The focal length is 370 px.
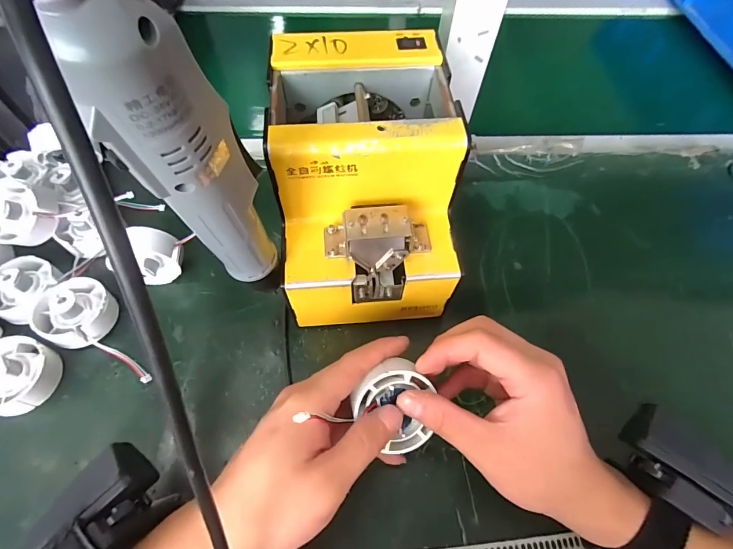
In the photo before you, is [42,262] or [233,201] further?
[42,262]

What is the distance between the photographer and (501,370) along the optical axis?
21.1 cm

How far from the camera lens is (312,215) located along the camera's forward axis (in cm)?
27.0

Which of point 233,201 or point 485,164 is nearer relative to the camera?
point 233,201

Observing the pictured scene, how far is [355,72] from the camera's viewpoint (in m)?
0.27

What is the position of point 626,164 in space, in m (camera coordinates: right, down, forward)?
(0.284, -0.120, 0.408)

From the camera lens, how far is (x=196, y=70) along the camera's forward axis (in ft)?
0.41

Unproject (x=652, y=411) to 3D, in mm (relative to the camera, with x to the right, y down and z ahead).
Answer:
(164, 79, 215)

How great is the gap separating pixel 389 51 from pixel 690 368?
0.35 m

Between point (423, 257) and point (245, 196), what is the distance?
0.427 feet

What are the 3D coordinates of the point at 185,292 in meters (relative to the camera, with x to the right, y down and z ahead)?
(-0.164, 0.017, 0.340)

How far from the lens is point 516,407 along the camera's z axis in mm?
207

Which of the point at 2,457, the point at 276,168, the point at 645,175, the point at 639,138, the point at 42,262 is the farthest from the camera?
the point at 639,138

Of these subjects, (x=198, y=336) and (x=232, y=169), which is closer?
(x=232, y=169)

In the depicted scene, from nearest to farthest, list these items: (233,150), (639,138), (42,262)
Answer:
(233,150)
(42,262)
(639,138)

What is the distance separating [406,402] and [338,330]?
0.362 ft

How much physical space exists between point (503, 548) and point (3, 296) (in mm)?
422

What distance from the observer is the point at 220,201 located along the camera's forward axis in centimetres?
16.5

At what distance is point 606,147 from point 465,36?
0.23 m

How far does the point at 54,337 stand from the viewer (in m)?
0.30

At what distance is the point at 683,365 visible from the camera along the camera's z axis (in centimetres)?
31.2

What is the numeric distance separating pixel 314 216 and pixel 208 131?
0.435 ft

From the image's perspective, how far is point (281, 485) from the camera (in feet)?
0.61
